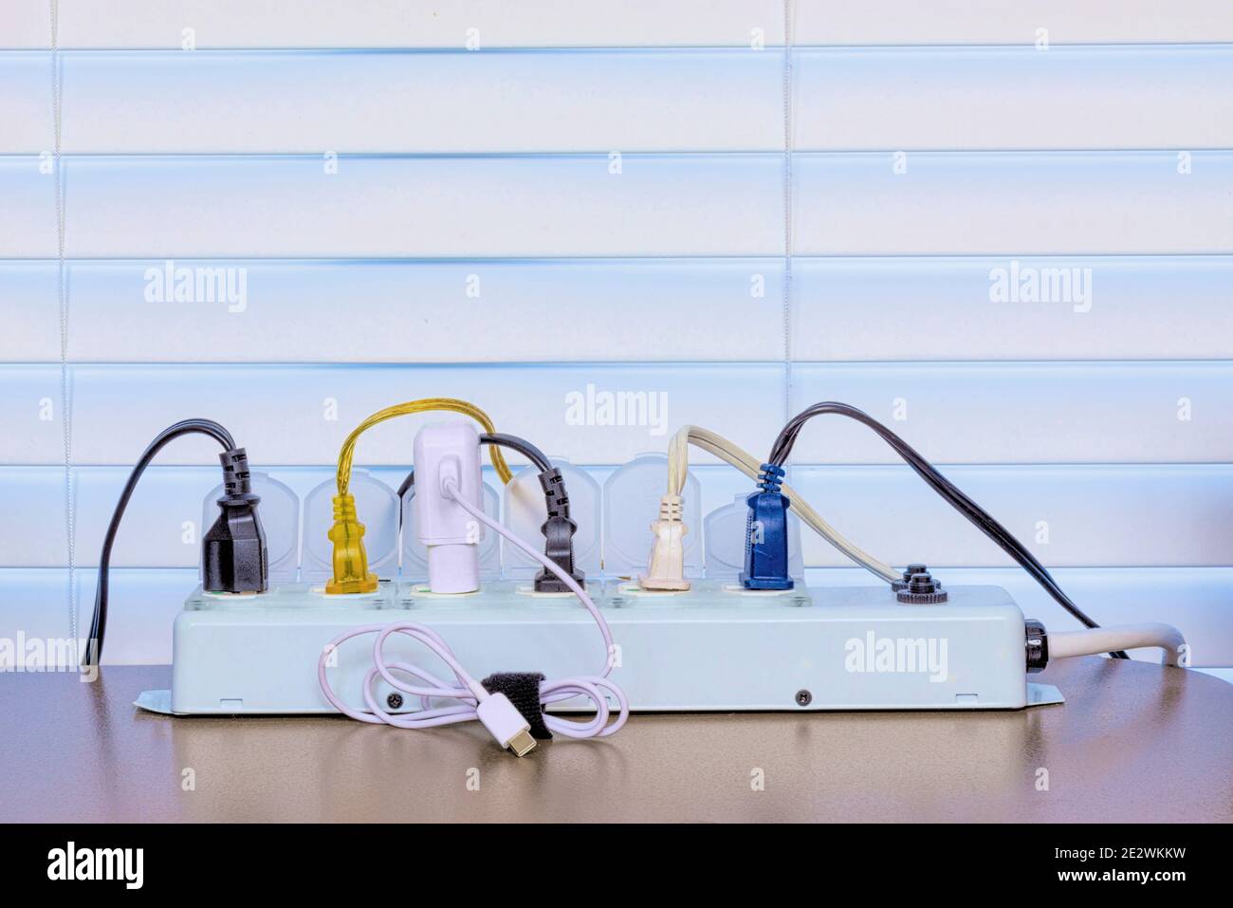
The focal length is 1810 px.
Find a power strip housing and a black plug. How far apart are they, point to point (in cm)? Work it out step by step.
Power strip housing: pixel (645, 637), depth ≈ 61.4 cm
Black plug: pixel (235, 534), depth ≈ 65.0 cm
Difference across the image ≈ 15.0 cm
Depth difference = 65.0 - 61.4 = 3.6 cm
Distance = √(difference across the image² + depth difference²) = √(15.0² + 3.6²) = 15.4 cm
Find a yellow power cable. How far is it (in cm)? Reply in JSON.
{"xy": [345, 501], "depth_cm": 66.2}
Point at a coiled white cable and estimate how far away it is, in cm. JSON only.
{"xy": [465, 680], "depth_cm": 58.4}
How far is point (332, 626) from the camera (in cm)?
61.0
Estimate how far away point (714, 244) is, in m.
0.916
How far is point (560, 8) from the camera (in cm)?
91.1
